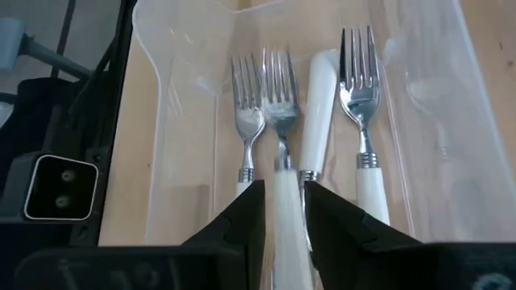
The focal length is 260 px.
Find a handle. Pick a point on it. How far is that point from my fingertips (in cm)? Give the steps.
Where the fingertips would meet: pixel (288, 190), depth ≈ 10.9 cm
Handle: pixel (372, 196), depth ≈ 13.9 cm
Forward = object depth - fingertip depth = 13.9 - 10.9 = 3.0 cm
Right of the fingertips ≈ 4.8 cm
Down from the fingertips ≈ 0.9 cm
Distance = sqrt(forward^2 + right^2 + down^2) = sqrt(3.0^2 + 4.8^2 + 0.9^2) = 5.7 cm
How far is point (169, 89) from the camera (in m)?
0.22
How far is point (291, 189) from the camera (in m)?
0.14
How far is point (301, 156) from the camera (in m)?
0.15
